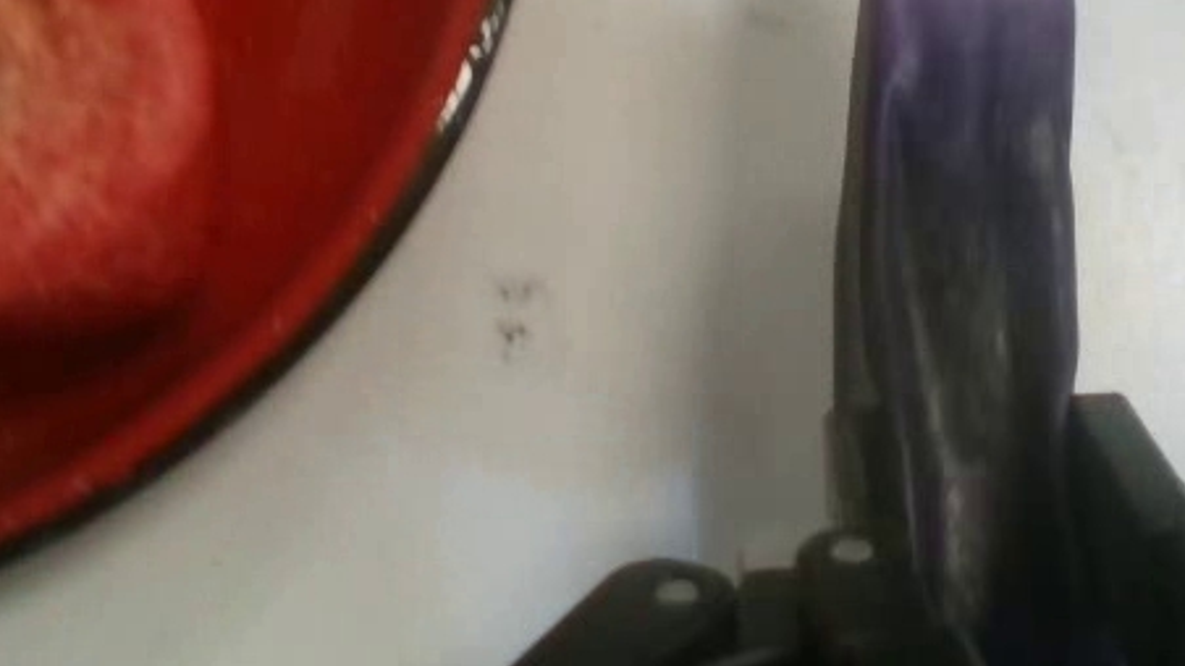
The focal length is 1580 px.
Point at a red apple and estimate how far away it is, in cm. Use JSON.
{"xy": [30, 43], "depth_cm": 20.7}
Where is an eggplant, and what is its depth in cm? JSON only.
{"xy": [958, 232], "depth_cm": 17.9}
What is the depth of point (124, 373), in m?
0.246
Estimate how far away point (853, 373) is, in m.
0.181
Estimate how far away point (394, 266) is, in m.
0.263
